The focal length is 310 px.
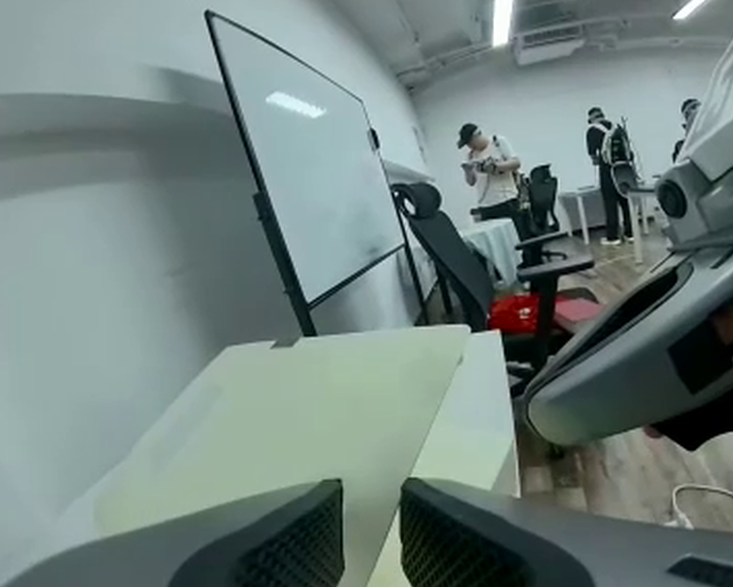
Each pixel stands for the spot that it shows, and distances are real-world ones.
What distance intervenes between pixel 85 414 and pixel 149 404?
15.7cm

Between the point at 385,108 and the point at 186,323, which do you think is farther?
the point at 385,108

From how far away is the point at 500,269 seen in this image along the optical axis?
2150mm

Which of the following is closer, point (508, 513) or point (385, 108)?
point (508, 513)

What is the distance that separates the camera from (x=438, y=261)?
1.073m

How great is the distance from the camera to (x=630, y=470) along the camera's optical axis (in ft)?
2.650

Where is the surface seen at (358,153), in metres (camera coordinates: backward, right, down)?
(-1.424, -0.038, -0.661)

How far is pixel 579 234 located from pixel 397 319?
369.1cm

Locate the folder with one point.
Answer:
[300, 424]

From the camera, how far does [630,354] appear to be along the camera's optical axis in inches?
3.07

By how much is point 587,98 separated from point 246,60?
526.9cm

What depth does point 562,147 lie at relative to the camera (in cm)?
405.4

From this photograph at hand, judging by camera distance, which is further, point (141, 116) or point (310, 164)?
point (310, 164)

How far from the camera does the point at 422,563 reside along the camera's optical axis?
0.078 metres

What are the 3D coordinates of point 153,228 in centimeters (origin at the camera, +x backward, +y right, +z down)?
(-74.5, -57.1, -18.7)

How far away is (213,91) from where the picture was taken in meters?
0.830

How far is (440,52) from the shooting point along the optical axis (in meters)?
3.789

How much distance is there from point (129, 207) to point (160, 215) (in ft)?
0.304
